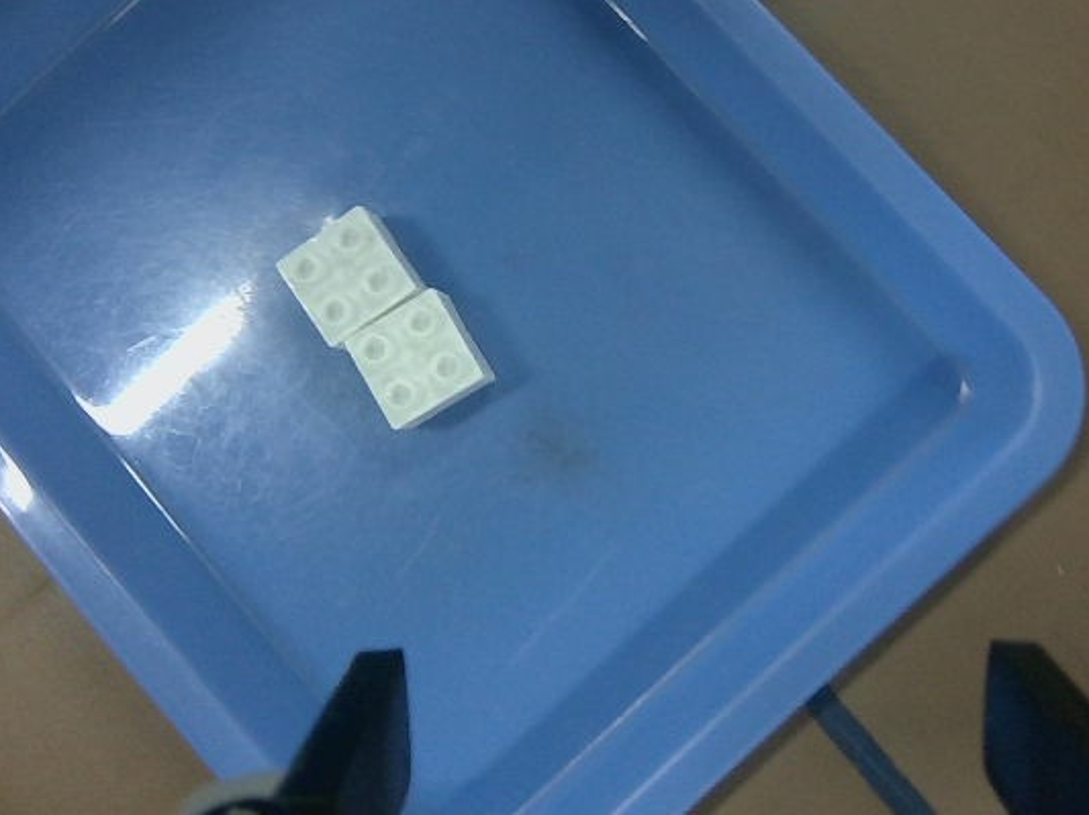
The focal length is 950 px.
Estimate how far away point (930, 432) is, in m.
0.294
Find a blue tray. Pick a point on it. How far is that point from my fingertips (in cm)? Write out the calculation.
Where the fingertips would meet: pixel (691, 667), depth ≈ 16.0 cm
Blue tray: pixel (783, 387), depth ≈ 30.1 cm
Forward = object depth − fingertip depth = 30.1 − 16.0 = 14.1 cm
Right of the fingertips ≈ 4.0 cm
Down from the fingertips ≈ -3.8 cm
Total distance = √(forward² + right² + down²) = √(14.1² + 4.0² + (-3.8)²) = 15.1 cm
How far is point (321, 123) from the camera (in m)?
0.318
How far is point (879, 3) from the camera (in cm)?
31.3
